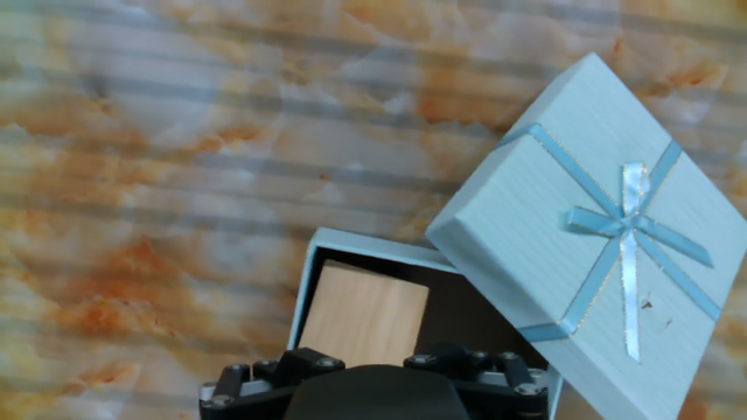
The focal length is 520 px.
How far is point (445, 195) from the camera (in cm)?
34.0
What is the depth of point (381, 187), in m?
0.338
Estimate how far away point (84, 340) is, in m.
0.337
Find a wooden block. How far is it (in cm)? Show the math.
Position in the image: (364, 320)
Endpoints: (311, 306), (416, 334)
Size in pixels = sqrt((416 - 311)^2 + (334 - 306)^2) = 109 px
True size: about 5.8 cm
Distance from the camera = focal length * true size / size in pixels = 520 * 5.8 / 109 = 27.7 cm
